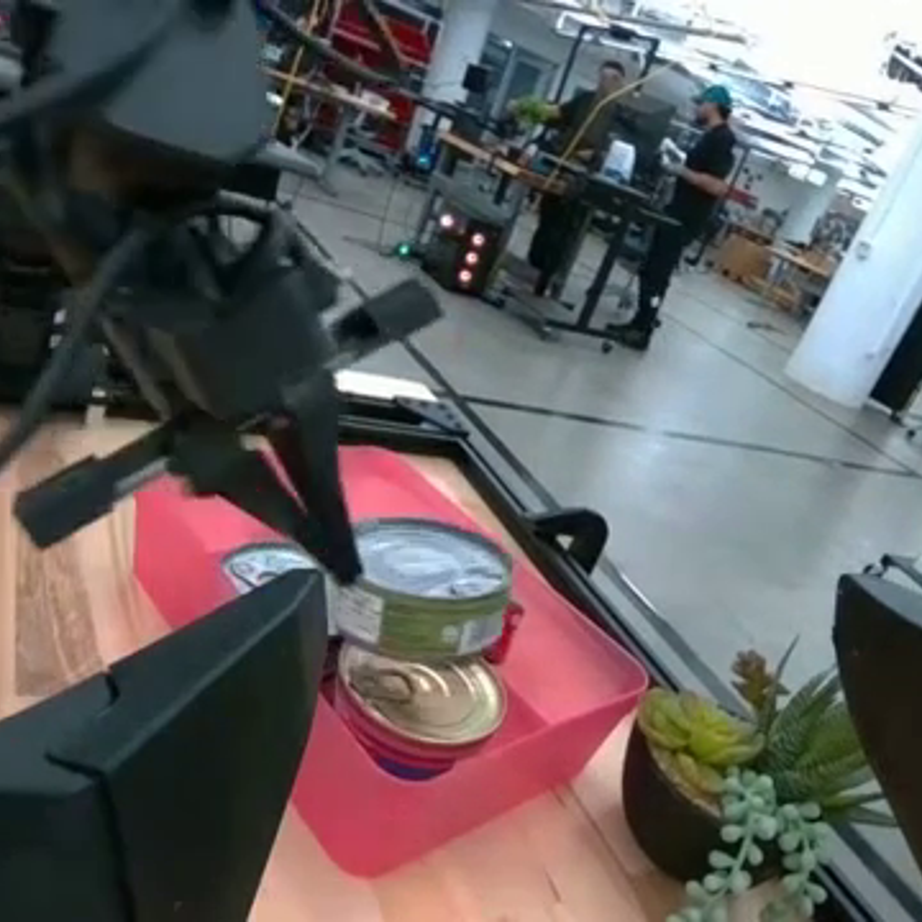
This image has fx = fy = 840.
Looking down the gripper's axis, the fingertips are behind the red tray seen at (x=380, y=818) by 16.3 cm.
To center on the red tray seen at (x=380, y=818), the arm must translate left.
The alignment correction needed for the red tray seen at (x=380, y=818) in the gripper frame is 6.0 cm to the left and 19.2 cm down.
